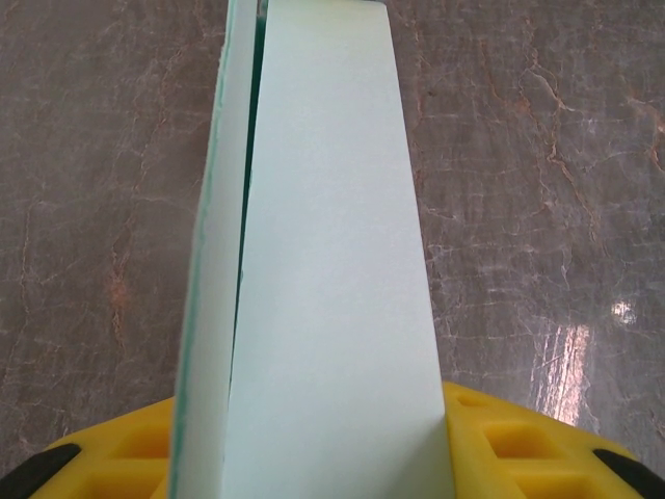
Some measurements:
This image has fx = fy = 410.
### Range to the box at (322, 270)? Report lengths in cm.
8.4

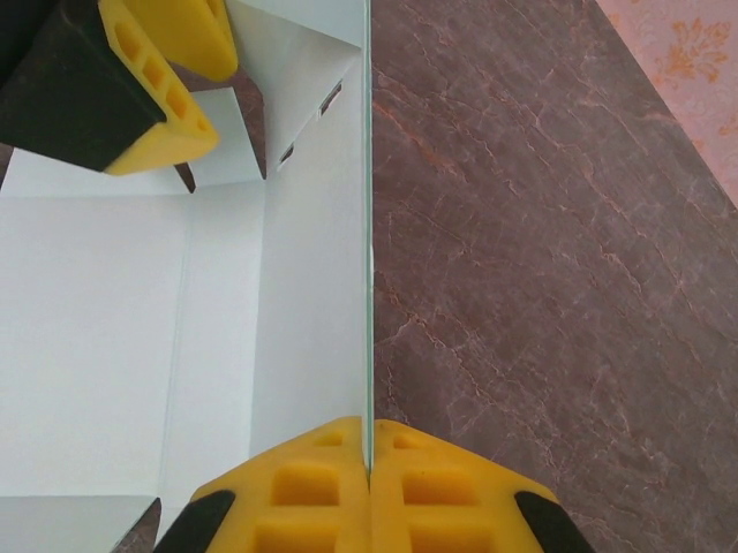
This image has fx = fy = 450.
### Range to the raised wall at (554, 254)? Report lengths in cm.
32.4

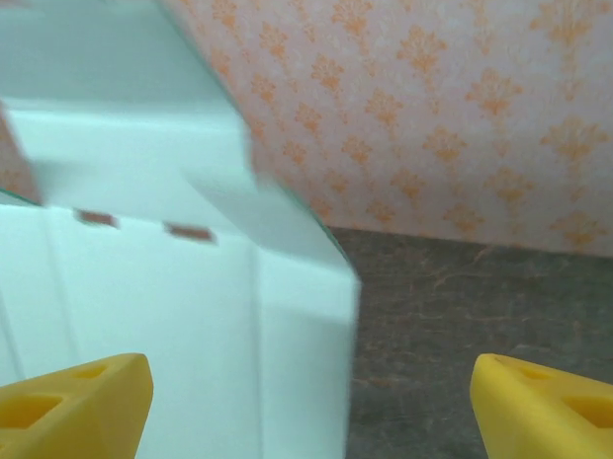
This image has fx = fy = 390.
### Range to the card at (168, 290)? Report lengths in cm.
16.1

